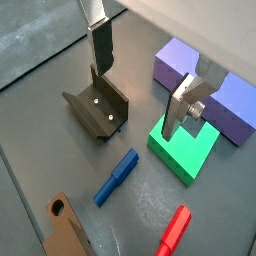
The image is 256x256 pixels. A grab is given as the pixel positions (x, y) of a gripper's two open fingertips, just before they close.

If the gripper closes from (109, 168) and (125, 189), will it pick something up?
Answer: Yes

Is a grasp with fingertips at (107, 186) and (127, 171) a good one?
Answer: No

